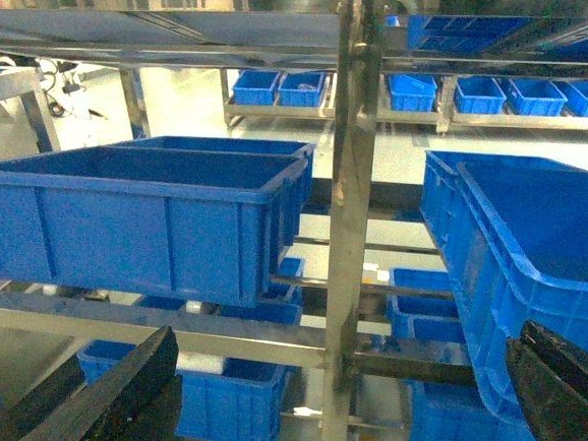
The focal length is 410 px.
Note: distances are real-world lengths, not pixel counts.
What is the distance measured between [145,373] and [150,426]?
1.3 centimetres

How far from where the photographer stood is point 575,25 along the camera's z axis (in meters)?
0.380

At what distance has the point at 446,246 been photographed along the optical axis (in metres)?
0.735

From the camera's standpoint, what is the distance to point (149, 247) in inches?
22.76

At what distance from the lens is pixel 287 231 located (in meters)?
0.756

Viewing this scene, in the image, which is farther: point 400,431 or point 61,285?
point 400,431

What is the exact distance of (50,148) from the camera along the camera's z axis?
4.005ft

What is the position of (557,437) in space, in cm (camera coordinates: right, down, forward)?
(5.6, 4.6, 8.2)

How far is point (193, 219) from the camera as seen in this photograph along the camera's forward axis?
1.804 ft

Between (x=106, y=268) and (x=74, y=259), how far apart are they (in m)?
0.050

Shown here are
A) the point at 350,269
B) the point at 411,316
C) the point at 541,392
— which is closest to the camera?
the point at 541,392

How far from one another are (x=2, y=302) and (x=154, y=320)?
9.36 inches

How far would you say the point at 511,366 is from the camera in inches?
4.12

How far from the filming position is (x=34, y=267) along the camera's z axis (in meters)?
0.635

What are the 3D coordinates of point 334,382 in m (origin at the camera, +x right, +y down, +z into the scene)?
(0.054, 0.216, 0.535)

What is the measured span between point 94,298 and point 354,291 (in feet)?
1.370

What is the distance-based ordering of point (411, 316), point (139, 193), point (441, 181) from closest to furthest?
point (139, 193)
point (441, 181)
point (411, 316)

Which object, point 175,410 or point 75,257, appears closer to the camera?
point 175,410

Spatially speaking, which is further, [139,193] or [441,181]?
[441,181]

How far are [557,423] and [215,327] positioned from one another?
0.504m

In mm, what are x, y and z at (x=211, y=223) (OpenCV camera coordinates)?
(-107, 4, 545)

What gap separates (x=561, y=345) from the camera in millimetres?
83

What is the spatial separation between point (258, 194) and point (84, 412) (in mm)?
447
